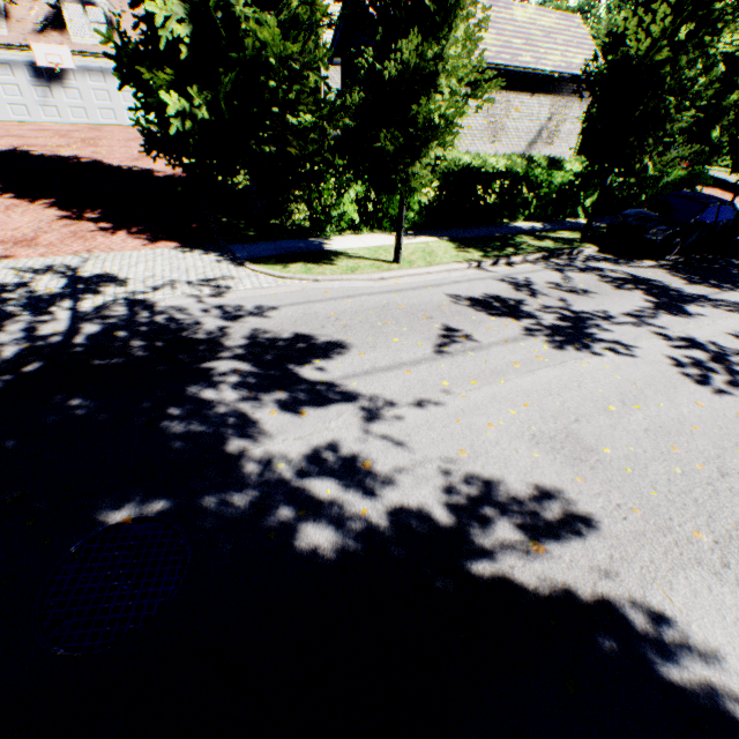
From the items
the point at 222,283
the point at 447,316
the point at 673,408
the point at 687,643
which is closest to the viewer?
the point at 687,643

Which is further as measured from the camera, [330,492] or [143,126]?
[143,126]

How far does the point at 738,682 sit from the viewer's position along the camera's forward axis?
2854 mm

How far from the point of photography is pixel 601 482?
4352 millimetres

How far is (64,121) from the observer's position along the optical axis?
2242 centimetres

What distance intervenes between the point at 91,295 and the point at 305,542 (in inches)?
277

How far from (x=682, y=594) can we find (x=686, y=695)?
86 cm

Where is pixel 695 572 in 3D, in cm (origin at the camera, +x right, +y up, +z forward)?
(313, -194, 354)

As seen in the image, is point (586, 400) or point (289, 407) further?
point (586, 400)

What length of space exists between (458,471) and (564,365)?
3270 millimetres

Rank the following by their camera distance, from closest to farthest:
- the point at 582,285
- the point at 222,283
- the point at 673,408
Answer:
the point at 673,408
the point at 222,283
the point at 582,285

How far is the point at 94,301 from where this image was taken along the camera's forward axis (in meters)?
7.20

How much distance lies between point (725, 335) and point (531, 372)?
4918 millimetres

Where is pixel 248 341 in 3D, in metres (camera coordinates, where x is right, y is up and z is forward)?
(-2.08, 0.49, 6.38)

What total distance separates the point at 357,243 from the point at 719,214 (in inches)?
451

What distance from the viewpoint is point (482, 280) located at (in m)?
9.40

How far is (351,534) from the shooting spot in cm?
365

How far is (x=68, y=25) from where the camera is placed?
2058 cm

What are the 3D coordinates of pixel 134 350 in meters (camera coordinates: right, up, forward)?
(-3.79, 0.31, 5.95)

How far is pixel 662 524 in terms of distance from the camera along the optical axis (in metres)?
3.93

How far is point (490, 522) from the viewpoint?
3.84 metres

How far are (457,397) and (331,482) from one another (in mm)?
2334

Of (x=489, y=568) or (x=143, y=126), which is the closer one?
(x=489, y=568)
